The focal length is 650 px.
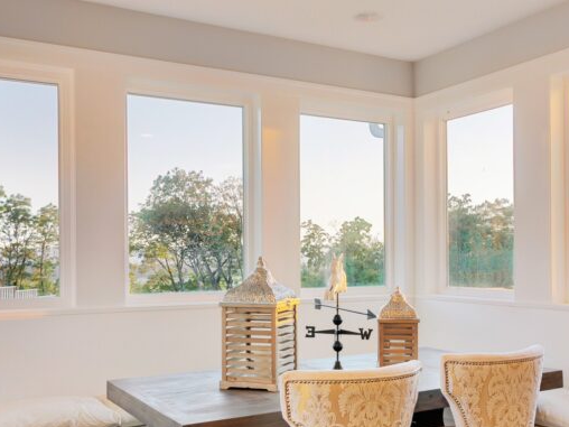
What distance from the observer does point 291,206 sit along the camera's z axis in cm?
422

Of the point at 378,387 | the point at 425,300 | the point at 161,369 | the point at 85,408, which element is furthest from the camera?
the point at 425,300

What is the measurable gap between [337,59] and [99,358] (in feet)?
8.11

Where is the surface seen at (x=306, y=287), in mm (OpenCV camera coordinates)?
(146, 502, 4346)

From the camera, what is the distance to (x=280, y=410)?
2.26m

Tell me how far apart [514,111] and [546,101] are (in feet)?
0.75

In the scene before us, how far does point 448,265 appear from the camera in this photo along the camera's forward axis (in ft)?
14.9

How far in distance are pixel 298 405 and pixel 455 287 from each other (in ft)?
8.89

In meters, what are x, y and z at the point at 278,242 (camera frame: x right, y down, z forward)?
(-0.04, 0.19, 4.14)

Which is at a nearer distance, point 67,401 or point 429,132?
point 67,401

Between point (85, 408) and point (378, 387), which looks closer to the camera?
point (378, 387)

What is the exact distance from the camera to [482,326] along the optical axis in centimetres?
407

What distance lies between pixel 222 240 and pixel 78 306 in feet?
3.20

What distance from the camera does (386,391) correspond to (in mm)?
2030

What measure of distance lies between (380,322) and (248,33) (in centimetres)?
217

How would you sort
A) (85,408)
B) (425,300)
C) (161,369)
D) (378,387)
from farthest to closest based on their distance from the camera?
(425,300), (161,369), (85,408), (378,387)

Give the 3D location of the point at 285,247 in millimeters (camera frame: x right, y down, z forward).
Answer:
(3, 222, 4166)

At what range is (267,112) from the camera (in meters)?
4.19

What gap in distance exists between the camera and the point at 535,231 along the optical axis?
3.77 meters

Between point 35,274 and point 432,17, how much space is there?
8.78 ft

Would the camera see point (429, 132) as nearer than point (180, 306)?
No

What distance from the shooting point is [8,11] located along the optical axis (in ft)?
11.3

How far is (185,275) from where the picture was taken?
390 cm
